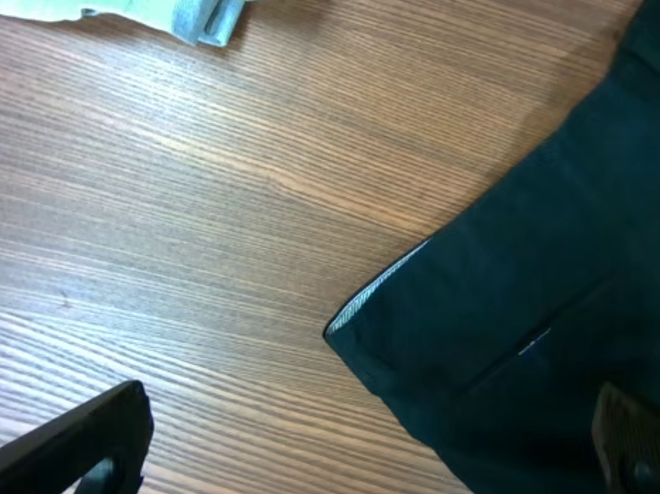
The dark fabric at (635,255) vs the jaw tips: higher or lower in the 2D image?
higher
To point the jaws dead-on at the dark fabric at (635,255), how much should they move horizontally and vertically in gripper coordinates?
right: 166 millimetres and down: 64 millimetres
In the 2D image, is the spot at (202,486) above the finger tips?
no
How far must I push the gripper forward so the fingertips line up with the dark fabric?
~188 millimetres
